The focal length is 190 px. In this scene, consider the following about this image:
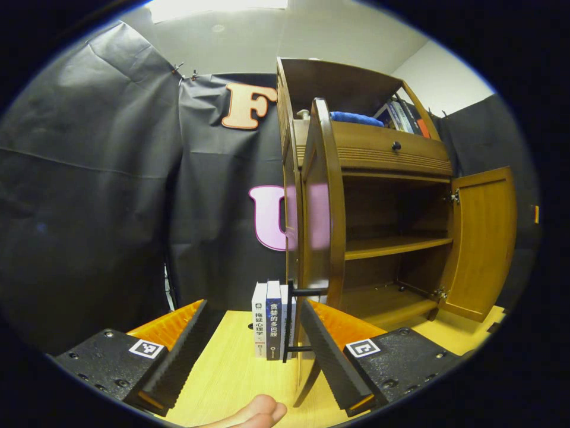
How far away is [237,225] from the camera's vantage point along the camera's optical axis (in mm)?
706

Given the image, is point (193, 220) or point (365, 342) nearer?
point (365, 342)

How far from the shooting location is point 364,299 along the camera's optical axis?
63.9cm

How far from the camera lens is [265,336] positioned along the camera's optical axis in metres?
0.415

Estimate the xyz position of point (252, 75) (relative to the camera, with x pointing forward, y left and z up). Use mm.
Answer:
(712, 127, 800)

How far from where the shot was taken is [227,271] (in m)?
0.700

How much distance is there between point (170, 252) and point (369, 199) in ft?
2.473

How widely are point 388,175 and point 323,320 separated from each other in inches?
16.52

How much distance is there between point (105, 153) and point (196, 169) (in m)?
0.353

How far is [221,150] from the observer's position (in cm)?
66.7

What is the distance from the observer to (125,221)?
32.9 cm

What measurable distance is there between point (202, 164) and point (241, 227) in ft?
1.028

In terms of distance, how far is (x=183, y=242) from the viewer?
559 mm

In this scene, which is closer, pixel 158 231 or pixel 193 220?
pixel 158 231

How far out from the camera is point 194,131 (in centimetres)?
61.3

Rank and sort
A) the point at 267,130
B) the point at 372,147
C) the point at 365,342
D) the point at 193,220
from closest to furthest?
1. the point at 365,342
2. the point at 372,147
3. the point at 193,220
4. the point at 267,130

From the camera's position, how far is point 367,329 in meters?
0.087

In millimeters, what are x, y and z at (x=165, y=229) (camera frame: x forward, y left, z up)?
(521, 382, -57)

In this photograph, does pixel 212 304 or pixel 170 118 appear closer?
pixel 170 118

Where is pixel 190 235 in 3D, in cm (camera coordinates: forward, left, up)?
(57.5, 31.5, -8.3)

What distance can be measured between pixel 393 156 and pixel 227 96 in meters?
0.743

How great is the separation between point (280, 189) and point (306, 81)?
547mm

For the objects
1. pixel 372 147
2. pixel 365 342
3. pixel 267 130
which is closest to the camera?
pixel 365 342
